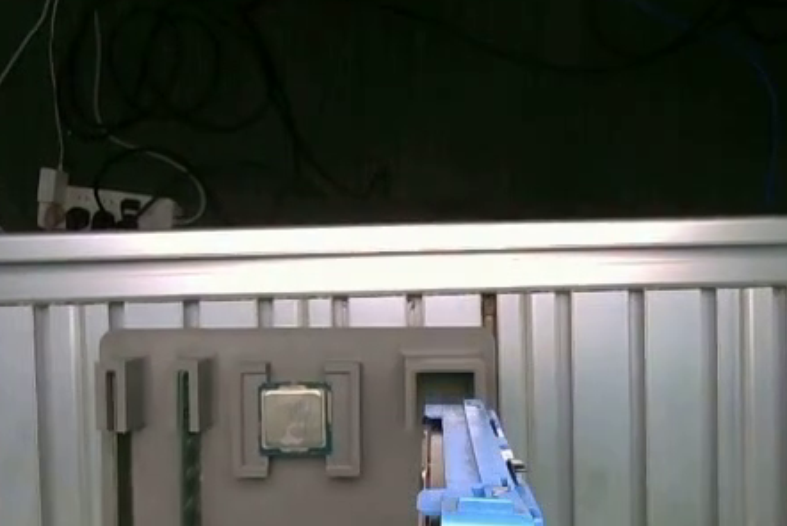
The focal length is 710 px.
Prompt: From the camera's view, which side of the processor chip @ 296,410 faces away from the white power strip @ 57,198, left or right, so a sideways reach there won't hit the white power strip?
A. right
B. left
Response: A

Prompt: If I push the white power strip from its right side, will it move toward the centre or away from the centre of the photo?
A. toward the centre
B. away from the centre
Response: B

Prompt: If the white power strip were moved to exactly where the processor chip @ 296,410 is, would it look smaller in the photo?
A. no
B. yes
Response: A

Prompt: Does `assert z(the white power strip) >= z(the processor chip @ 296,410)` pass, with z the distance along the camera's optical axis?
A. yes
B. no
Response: A

